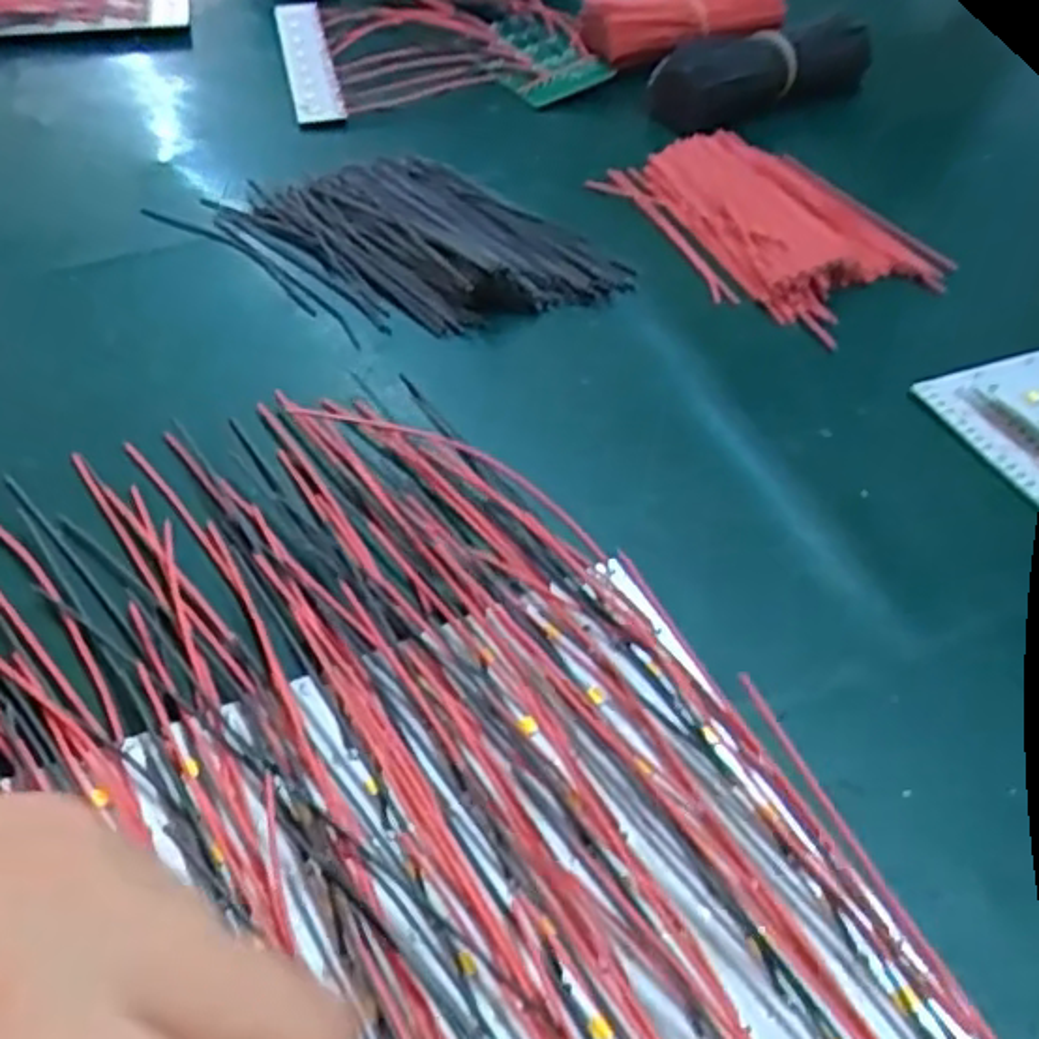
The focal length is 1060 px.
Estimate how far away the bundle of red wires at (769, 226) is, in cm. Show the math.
Edge pixels: (587, 182), (953, 268)
True span ~ 15.4 cm
Span in pixels = sqrt((953 - 587)**2 + (268 - 182)**2) = 376 px
Depth = focal length * true span / span in pixels = 1060 * 15.4 / 376 = 43.4 cm
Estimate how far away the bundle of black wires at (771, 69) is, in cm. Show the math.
Edge pixels: (645, 95), (870, 56)
True span ~ 11.2 cm
Span in pixels = sqrt((870 - 645)**2 + (95 - 56)**2) = 228 px
Depth = focal length * true span / span in pixels = 1060 * 11.2 / 228 = 52.1 cm
